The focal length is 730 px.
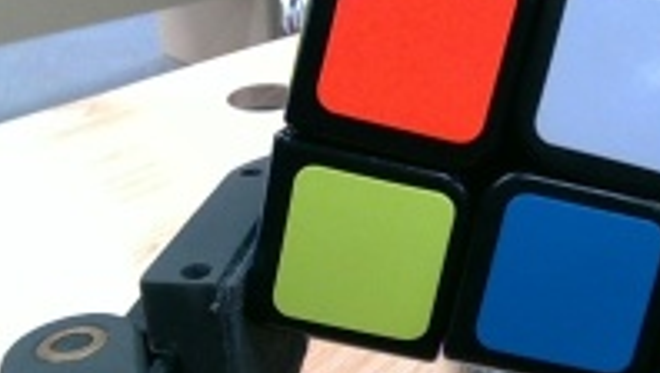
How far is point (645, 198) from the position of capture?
0.07 m

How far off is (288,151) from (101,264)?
0.29 metres

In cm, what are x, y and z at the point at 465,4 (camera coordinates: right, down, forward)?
(1.4, -1.8, 7.1)

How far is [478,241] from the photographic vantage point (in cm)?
7.4

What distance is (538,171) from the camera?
73 mm

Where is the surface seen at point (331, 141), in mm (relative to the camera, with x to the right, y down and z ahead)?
(1, -5, 76)

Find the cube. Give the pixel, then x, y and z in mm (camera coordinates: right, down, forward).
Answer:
[635,91], at (31, -10, 70)

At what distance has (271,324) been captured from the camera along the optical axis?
0.262 ft

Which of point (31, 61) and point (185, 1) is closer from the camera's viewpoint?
point (185, 1)

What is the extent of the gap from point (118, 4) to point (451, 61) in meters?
1.78

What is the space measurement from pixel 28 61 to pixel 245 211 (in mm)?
2254

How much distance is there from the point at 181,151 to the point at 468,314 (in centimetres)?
38.3

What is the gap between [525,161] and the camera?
0.07 metres

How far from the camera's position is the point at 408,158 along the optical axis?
0.07m

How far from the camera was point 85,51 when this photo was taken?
226.2 cm

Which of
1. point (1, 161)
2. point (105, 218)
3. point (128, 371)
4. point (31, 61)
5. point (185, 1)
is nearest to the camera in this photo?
point (128, 371)

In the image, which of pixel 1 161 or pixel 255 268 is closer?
pixel 255 268

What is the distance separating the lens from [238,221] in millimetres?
88
